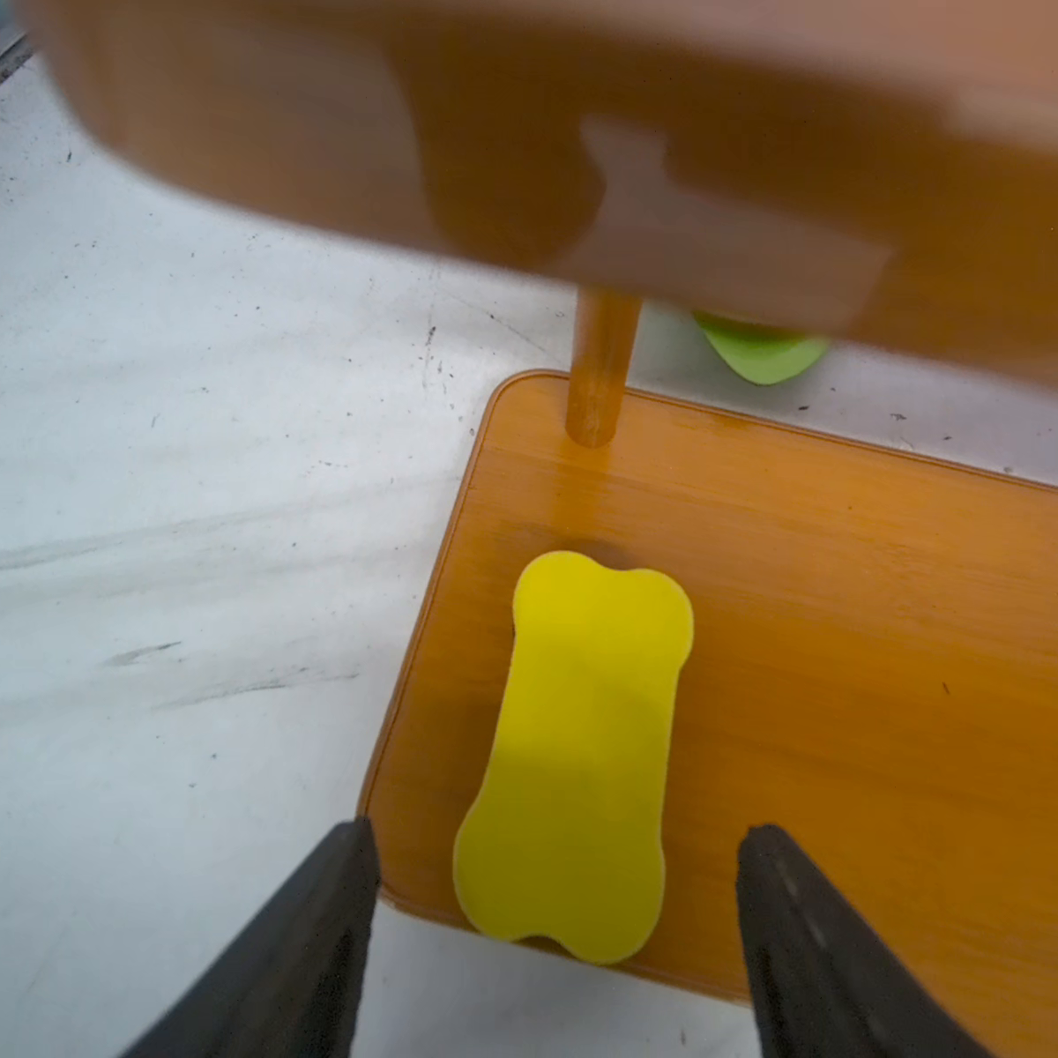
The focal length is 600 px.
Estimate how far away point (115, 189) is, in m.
0.218
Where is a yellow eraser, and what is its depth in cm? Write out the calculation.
Position in the image: (558, 839)
Edges: (495, 737), (666, 776)
Span in the image = √((666 - 495)² + (776 - 737)²) = 175 px
Actual span ≈ 3.5 cm
Depth = focal length × actual span / span in the image = 600 × 3.5 / 175 = 12.0 cm
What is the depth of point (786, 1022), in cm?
8.2
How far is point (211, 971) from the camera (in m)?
0.066
